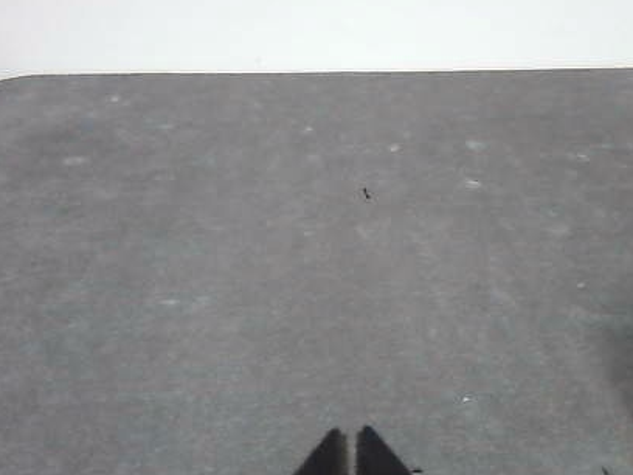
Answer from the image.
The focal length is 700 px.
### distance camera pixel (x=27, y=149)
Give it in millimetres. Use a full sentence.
Measured from the camera, pixel (x=27, y=149) is 549 millimetres away.

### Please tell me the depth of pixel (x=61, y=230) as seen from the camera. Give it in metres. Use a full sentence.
The camera sees pixel (x=61, y=230) at a depth of 0.436 metres.

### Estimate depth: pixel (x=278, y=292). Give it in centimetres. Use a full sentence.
The range from the camera to pixel (x=278, y=292) is 37.5 centimetres.

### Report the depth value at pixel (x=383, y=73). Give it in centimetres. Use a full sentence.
The camera sees pixel (x=383, y=73) at a depth of 71.3 centimetres.

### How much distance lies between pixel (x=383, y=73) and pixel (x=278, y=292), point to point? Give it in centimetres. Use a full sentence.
From pixel (x=383, y=73) to pixel (x=278, y=292) it is 39.9 centimetres.

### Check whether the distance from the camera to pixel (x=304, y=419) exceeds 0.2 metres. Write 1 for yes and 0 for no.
1

